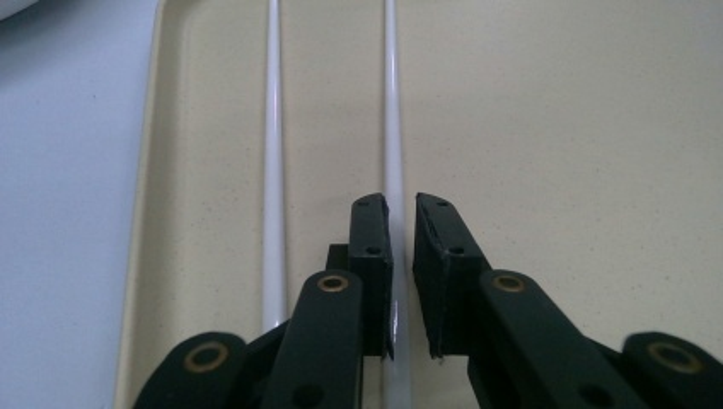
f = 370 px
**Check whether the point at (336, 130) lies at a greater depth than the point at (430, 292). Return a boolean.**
True

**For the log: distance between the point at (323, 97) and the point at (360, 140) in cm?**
3.2

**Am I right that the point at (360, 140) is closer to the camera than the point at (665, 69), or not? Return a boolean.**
True

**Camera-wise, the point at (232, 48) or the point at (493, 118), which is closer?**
point at (493, 118)

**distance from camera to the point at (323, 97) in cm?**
14.7

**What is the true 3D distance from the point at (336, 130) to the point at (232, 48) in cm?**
6.3

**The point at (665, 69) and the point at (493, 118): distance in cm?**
8.1

